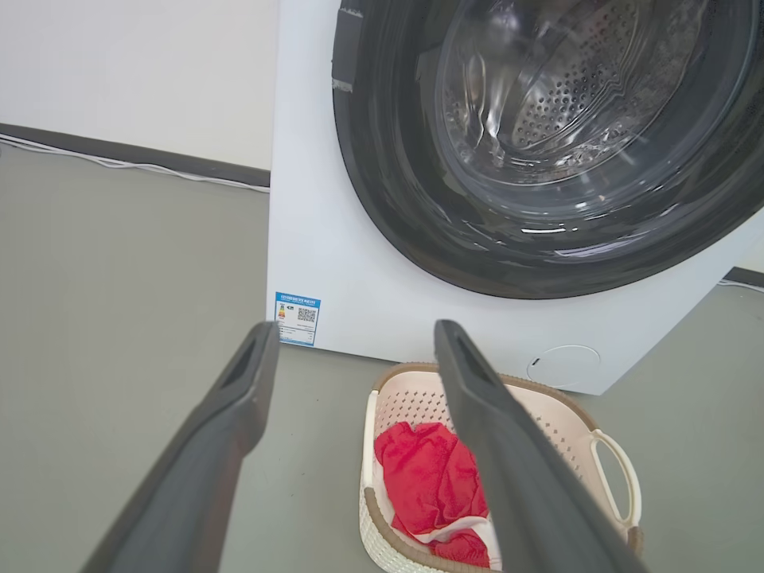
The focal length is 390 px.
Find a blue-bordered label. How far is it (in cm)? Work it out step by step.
Position in the image: (295, 307)
Edges: (276, 316), (316, 322)
Apparent size = sqrt((316 - 276)^2 + (322 - 316)^2) = 40 px
Real size: about 6.9 cm
Distance from the camera = focal length * real size / apparent size = 390 * 6.9 / 40 = 67.3 cm
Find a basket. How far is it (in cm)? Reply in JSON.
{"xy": [408, 396], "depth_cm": 55.9}
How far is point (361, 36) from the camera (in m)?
0.351
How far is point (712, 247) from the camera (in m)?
0.479
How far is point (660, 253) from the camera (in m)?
0.476
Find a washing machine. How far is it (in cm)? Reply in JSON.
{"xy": [546, 153], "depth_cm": 46.6}
